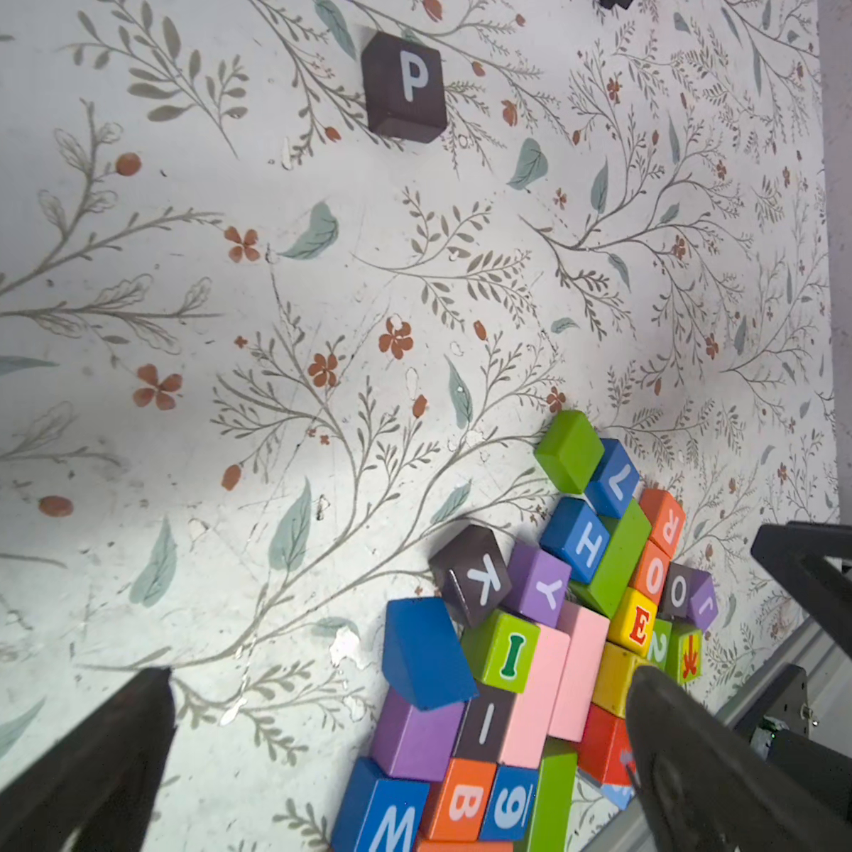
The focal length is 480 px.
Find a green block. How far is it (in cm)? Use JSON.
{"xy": [569, 451], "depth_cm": 24.6}
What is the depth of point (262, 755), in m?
0.173
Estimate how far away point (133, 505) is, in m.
0.151
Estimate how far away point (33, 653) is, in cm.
13.6
